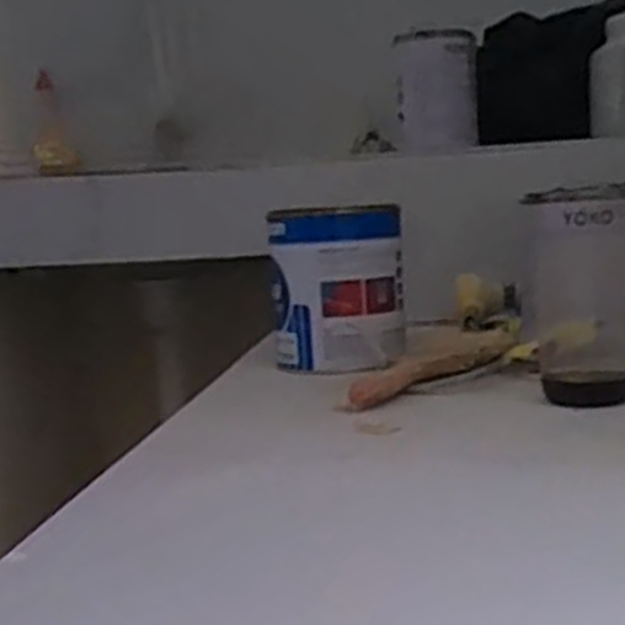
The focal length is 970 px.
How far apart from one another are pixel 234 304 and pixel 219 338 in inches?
2.08

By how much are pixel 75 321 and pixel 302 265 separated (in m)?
0.504

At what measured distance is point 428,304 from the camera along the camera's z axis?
1019mm

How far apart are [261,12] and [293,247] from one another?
0.914 meters

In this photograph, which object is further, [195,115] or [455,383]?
[195,115]

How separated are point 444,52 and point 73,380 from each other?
579mm

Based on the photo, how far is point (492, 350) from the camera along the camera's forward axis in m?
0.698

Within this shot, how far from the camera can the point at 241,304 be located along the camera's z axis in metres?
1.221

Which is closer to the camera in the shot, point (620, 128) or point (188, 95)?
point (620, 128)

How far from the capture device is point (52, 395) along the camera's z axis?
3.940ft

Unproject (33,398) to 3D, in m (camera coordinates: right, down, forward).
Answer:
(-0.337, 0.104, 1.188)

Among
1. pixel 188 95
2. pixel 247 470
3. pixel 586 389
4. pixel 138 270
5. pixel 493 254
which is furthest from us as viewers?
pixel 188 95

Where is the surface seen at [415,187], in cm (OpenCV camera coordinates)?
(10.6, -12.7, 102.1)

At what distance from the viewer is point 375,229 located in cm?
78.4

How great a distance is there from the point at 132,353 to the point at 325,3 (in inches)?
28.65

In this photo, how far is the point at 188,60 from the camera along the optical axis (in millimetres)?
1474

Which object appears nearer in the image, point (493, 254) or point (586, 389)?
point (586, 389)

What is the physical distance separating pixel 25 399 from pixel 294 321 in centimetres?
55.8

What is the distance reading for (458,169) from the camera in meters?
1.031

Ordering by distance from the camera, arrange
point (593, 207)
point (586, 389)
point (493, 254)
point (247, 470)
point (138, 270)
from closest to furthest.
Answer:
point (247, 470)
point (586, 389)
point (593, 207)
point (493, 254)
point (138, 270)

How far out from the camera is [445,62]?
3.641 ft

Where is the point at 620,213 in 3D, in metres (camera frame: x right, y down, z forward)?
(0.231, -0.074, 0.735)

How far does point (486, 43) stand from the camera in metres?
1.125
